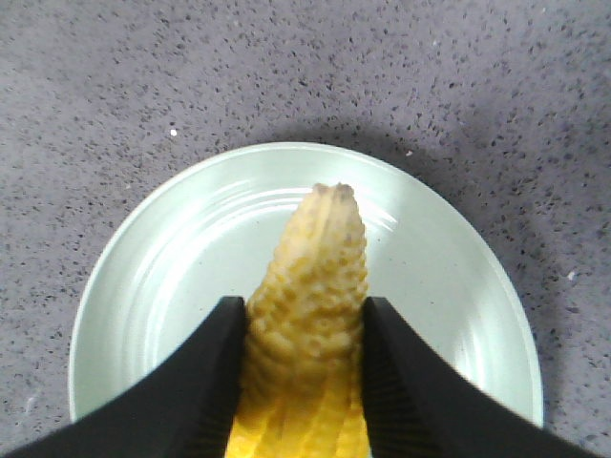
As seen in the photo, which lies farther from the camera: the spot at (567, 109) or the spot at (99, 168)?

the spot at (99, 168)

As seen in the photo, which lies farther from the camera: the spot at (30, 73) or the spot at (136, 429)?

the spot at (30, 73)

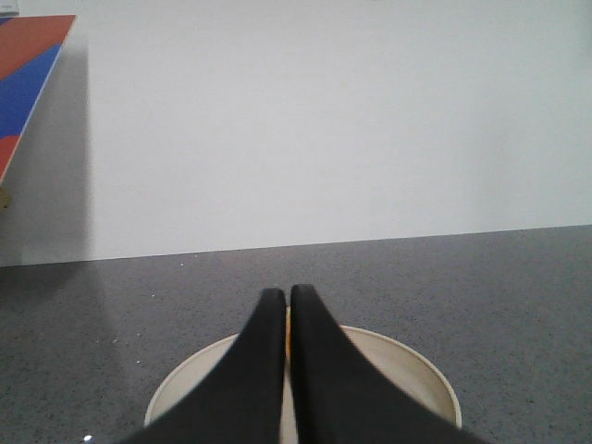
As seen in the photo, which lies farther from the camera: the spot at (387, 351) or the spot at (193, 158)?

the spot at (193, 158)

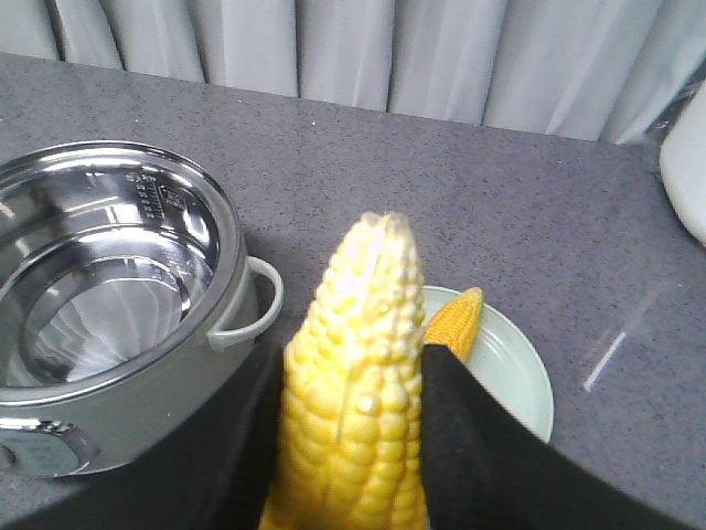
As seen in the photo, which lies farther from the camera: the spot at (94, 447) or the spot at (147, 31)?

the spot at (147, 31)

